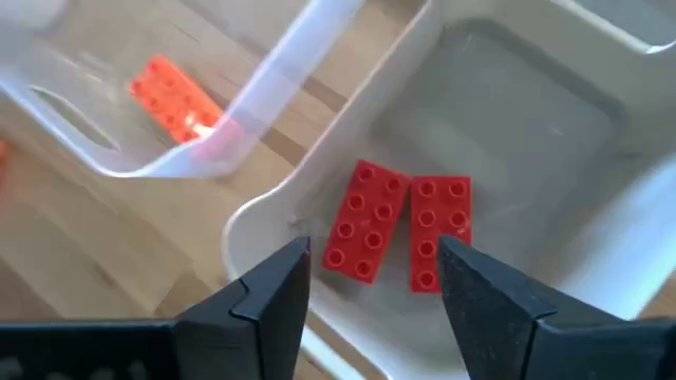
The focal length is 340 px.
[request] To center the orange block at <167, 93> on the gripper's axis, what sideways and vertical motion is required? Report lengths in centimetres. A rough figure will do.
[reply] 12 centimetres to the left; 4 centimetres up
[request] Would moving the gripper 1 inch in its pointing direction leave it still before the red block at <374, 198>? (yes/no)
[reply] yes
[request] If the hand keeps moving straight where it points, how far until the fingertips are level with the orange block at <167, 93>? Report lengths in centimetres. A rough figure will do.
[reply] approximately 12 centimetres
